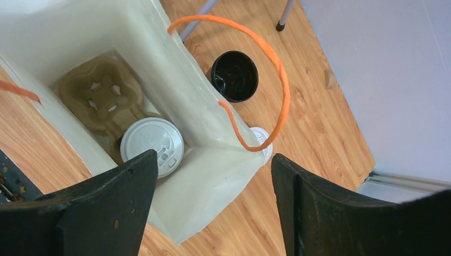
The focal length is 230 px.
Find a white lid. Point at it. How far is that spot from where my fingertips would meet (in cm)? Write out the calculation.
Where the fingertips would meet: at (214, 154), depth ≈ 14.9 cm
White lid: at (152, 133), depth ≈ 32.6 cm
Forward = object depth − fingertip depth = 32.6 − 14.9 = 17.7 cm
Right of the fingertips ≈ -9.5 cm
Down from the fingertips ≈ -0.8 cm
Distance = √(forward² + right² + down²) = √(17.7² + (-9.5)² + (-0.8)²) = 20.1 cm
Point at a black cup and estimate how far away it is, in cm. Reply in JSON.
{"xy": [232, 74], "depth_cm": 44.2}
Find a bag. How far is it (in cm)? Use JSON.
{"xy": [58, 33], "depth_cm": 20.7}
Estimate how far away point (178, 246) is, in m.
0.449
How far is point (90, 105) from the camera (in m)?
0.382
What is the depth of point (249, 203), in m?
0.524
